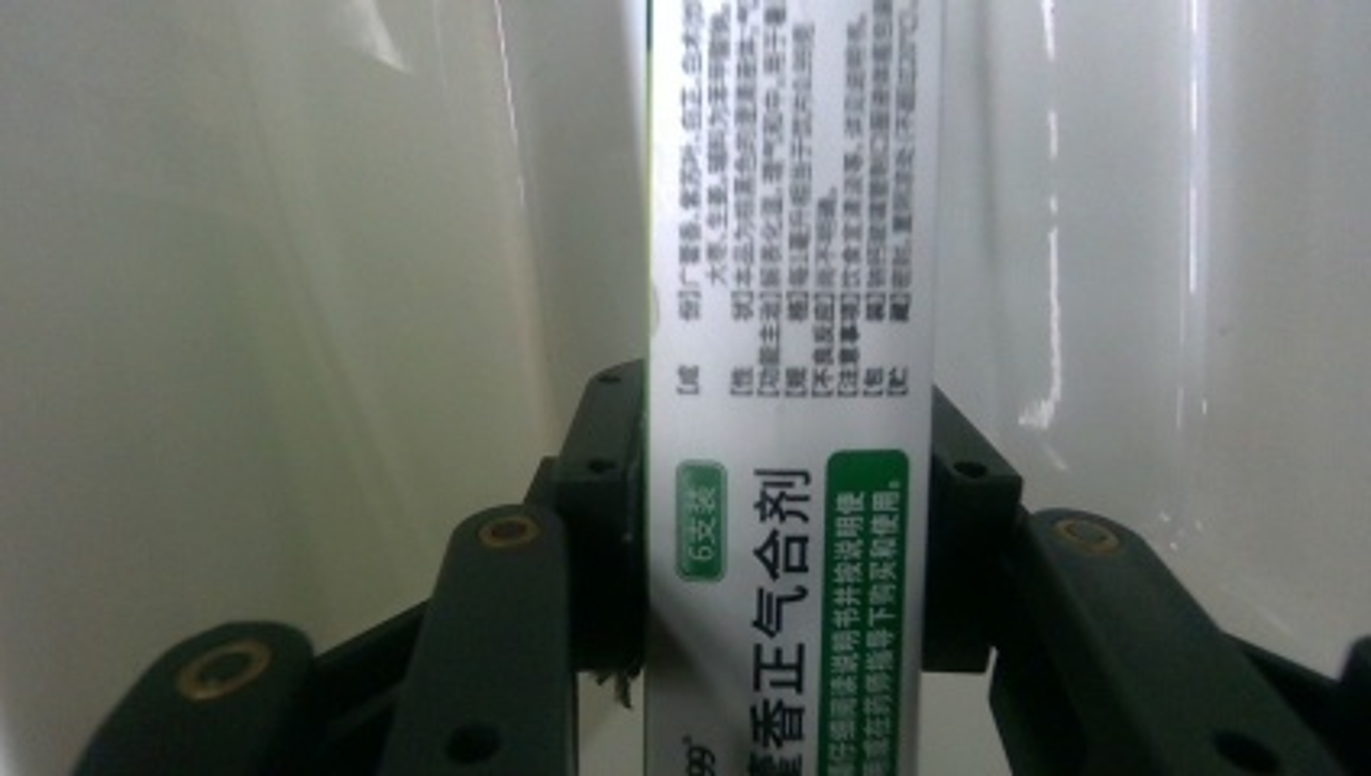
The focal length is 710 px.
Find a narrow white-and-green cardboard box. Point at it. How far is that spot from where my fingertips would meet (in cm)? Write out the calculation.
Where the fingertips would meet: pixel (739, 428), depth ≈ 11.2 cm
Narrow white-and-green cardboard box: pixel (793, 79), depth ≈ 6.8 cm
Ahead = object depth - fingertip depth = 6.8 - 11.2 = -4.4 cm
Right of the fingertips ≈ 0.2 cm
Down from the fingertips ≈ -3.7 cm
Distance = √(ahead² + right² + down²) = √((-4.4)² + 0.2² + (-3.7)²) = 5.8 cm
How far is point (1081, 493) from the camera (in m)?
0.170
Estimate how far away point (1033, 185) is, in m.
0.159
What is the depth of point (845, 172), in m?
0.069
